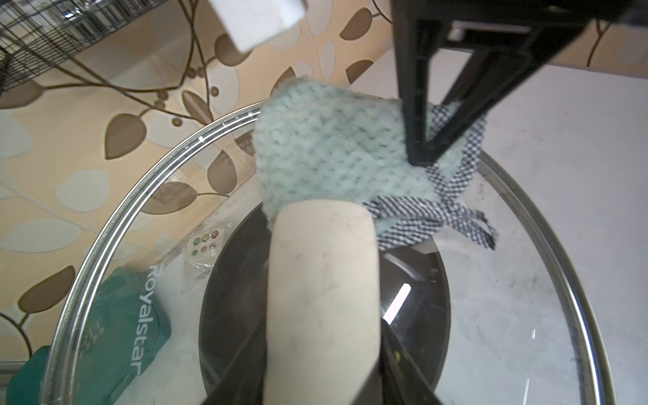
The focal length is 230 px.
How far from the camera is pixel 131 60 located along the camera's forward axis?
0.351m

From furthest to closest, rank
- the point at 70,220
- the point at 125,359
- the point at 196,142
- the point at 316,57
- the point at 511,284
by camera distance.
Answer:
the point at 316,57
the point at 70,220
the point at 125,359
the point at 511,284
the point at 196,142

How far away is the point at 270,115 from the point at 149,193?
12.2 cm

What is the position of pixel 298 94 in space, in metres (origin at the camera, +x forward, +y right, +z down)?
(0.134, -0.015, -0.059)

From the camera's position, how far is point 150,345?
1.221 ft

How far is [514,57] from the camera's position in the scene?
3.99 inches

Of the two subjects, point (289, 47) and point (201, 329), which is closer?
point (201, 329)

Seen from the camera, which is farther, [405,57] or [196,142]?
[196,142]

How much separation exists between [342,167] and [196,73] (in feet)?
1.394

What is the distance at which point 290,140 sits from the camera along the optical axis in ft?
0.416

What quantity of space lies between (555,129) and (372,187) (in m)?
0.440

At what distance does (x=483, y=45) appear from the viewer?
0.098 m

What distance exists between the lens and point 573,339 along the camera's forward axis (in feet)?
0.439

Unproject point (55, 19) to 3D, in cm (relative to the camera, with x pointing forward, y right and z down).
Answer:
(19.8, -23.6, -15.0)

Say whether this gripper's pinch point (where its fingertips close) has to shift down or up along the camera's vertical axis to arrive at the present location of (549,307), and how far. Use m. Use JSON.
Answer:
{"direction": "down", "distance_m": 0.066}

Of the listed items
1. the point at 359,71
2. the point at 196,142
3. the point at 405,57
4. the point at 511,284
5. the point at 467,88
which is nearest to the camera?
the point at 405,57

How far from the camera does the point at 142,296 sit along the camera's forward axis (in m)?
0.422

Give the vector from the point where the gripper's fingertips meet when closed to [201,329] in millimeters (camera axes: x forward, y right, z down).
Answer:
(195, -157, 104)

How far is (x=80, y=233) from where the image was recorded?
416 millimetres

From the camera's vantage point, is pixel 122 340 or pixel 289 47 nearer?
pixel 122 340

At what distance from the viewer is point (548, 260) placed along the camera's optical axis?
145mm

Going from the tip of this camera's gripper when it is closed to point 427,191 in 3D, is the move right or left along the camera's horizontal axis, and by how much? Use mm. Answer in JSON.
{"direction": "right", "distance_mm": 60}

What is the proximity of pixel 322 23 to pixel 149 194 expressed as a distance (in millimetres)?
516

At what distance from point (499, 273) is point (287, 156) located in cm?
32.2

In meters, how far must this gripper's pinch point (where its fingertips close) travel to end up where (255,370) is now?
0.030

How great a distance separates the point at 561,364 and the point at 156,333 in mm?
554

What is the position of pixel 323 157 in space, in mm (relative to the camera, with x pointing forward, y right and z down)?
(125, 0, -23)
